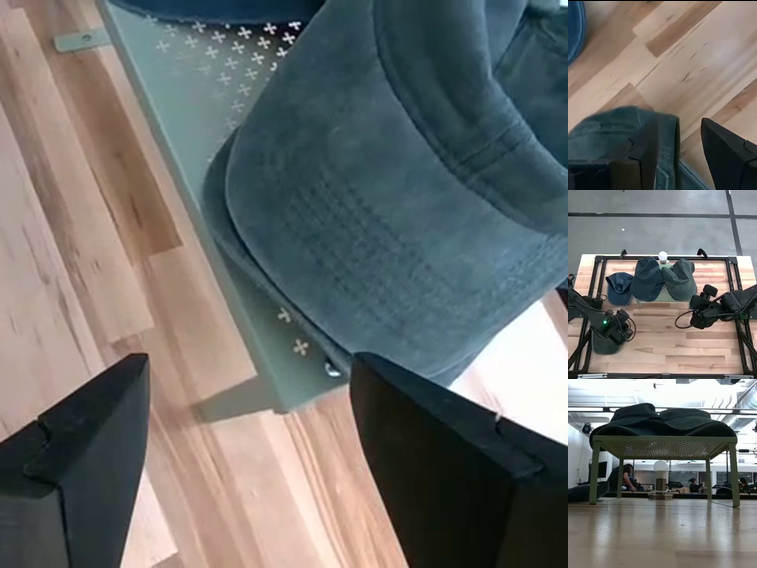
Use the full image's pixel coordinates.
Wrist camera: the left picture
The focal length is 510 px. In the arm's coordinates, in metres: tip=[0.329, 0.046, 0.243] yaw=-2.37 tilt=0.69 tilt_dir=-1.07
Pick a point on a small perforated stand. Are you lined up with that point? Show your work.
Small perforated stand: at (188, 92)
Going straight down, the gripper lands at: (144, 418)
Offset right in the image ≈ 0.001 m
Offset up in the image ≈ 0.147 m
Image right, in the arm's axes = (cos(yaw), sin(yaw)) = (cos(-2.37), sin(-2.37)) = (-0.717, -0.697)
Image up, in the arm's axes = (-sin(yaw), cos(yaw)) = (0.697, -0.717)
Move = offset right × image right + offset up × image up = 0.001 × (-0.717, -0.697) + 0.147 × (0.697, -0.717) = (0.102, -0.106) m
Goal = tip + move = (0.329, 0.046) + (0.102, -0.106) = (0.431, -0.060) m
Length of the move = √(0.102² + (-0.106)²) = 0.147 m
Lined up (within 0.02 m)? 0.147 ≥ 0.02, so no
